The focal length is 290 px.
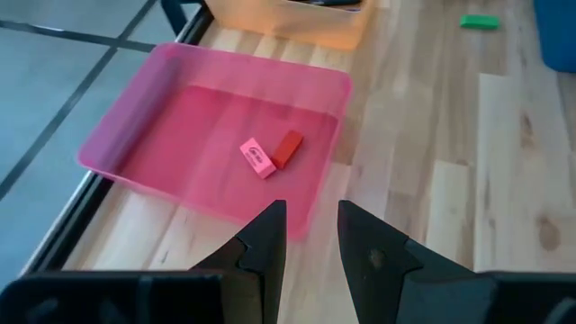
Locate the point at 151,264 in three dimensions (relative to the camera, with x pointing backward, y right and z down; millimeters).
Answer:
(-308, -147, 106)

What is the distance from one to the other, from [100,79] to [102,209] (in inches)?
73.35

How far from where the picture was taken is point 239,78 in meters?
0.383

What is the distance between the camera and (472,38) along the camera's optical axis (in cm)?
40.9

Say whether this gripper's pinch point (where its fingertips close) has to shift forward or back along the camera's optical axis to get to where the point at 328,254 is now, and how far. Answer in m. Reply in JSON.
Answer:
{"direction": "forward", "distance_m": 0.185}

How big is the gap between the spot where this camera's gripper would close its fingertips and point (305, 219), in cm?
20.8

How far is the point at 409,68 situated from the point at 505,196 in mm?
199

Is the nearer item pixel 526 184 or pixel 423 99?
pixel 526 184

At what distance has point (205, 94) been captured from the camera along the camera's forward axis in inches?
16.17

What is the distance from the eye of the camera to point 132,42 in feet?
6.379

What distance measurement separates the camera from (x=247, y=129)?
37.6 cm

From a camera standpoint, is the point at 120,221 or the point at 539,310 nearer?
the point at 539,310

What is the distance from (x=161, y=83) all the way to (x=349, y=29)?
263mm

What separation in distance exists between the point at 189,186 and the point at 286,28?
0.885ft

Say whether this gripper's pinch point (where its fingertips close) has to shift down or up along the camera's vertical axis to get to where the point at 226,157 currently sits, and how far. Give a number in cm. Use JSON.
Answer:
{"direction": "up", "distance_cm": 2.7}

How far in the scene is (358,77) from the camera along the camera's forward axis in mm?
398

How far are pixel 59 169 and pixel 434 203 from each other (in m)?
1.838

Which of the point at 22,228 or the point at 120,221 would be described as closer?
the point at 120,221

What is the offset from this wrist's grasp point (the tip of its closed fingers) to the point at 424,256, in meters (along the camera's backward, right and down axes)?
(0.044, 0.020, 0.002)

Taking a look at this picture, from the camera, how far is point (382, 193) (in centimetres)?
31.7

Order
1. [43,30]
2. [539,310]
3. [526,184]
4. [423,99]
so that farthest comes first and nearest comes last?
[43,30]
[423,99]
[526,184]
[539,310]

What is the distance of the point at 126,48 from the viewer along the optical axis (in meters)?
1.940

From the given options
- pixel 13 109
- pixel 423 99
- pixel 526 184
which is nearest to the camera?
pixel 526 184

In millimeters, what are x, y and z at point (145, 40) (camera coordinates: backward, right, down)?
(-1945, -973, -832)

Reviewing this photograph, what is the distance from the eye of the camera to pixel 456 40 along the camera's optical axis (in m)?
0.411

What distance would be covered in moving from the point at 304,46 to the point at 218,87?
0.471ft

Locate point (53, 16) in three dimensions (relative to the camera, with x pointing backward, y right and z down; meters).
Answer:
(-2.199, -1.801, -1.127)
